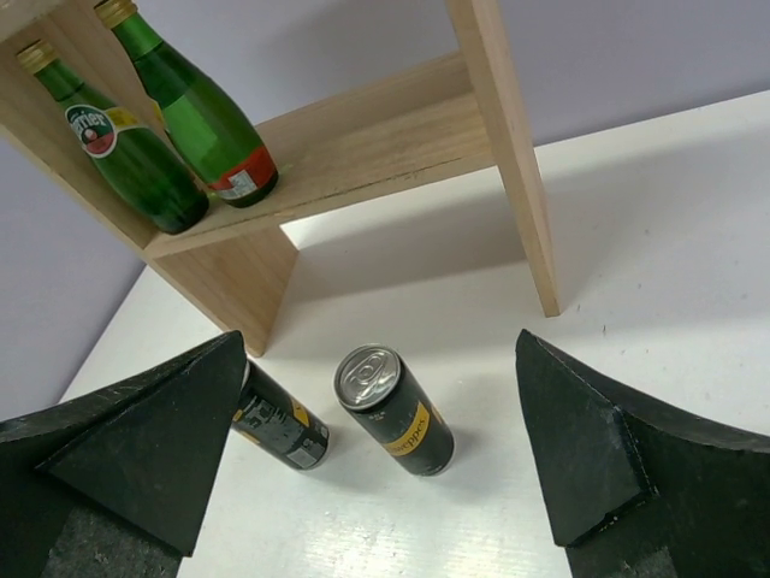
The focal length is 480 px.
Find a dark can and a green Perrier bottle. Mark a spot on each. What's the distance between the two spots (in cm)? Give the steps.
Dark can: at (378, 390), depth ≈ 34.2 cm
Green Perrier bottle: at (146, 174), depth ≈ 43.2 cm
Gap across the image ≈ 28.1 cm
Depth gap = 43.2 - 34.2 = 9.0 cm
Total distance = sqrt(gap across the image^2 + depth gap^2) = sqrt(28.1^2 + 9.0^2) = 29.5 cm
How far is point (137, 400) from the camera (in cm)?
9.1
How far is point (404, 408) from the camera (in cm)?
35.4
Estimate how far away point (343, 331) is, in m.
0.602
